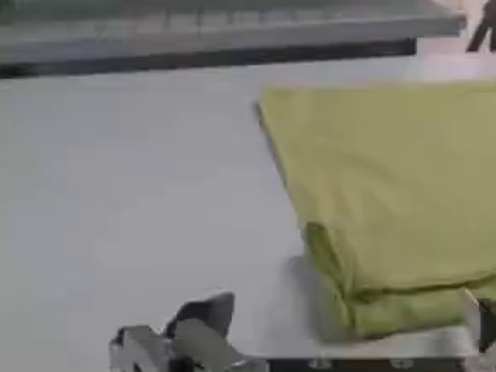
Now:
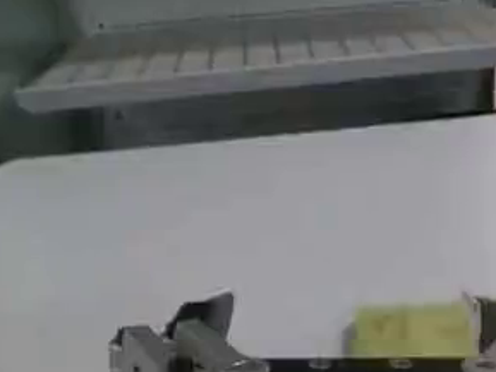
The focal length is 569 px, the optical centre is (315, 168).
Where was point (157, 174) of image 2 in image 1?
[34, 100]
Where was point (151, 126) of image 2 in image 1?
hidden
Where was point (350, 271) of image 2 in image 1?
[175, 165]
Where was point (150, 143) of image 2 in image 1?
hidden
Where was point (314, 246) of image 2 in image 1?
[152, 149]
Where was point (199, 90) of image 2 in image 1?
[118, 53]
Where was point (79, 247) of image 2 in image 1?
out of view
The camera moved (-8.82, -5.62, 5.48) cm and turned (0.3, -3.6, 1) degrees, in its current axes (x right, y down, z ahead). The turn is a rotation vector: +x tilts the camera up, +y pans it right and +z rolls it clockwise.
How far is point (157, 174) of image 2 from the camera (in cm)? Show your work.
In image 1: (34, 100)
Lens distortion: small
Without the rotation = (34, 100) rotated by (-0.3, 3.6, -1) degrees = (76, 109)
Disparity in x = 76 - 157 = -81 px
Pixels from centre = 76 - 315 = -239 px
Depth = (focal length * move right - pixels from centre * move ahead) / disparity = (569 * (-8.82) - (-239) * 5.48) / (-81) = (-5018.58 - (-1309.72)) / (-81) = -3708.86 / (-81) = 45.8 cm
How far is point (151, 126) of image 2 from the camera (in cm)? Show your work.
In image 1: hidden, so can't triangulate
Estimated depth: about 127.3 cm
